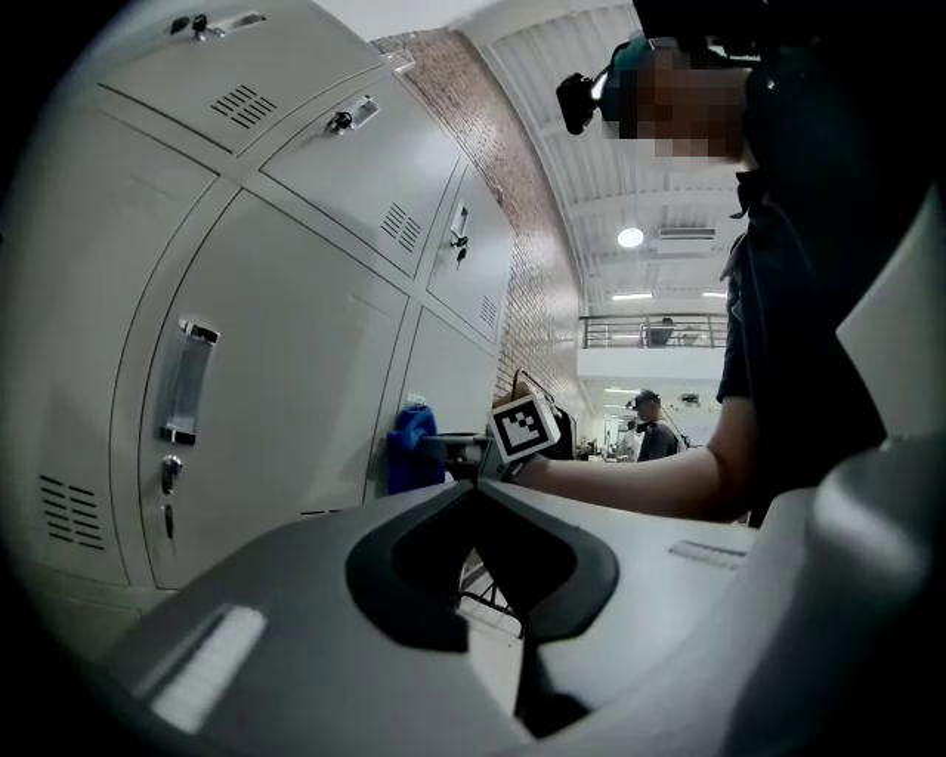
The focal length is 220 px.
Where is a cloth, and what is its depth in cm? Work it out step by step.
Position in the image: (413, 444)
Edge pixels: (386, 450), (438, 443)
Size in the image = sqrt((438 - 386)**2 + (450 - 443)**2) = 52 px
Real size ~ 7.3 cm
Depth = focal length * real size / size in the image = 220 * 7.3 / 52 = 30.9 cm
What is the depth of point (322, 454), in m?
0.226
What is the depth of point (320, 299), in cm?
22.0
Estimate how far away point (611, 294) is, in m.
5.023
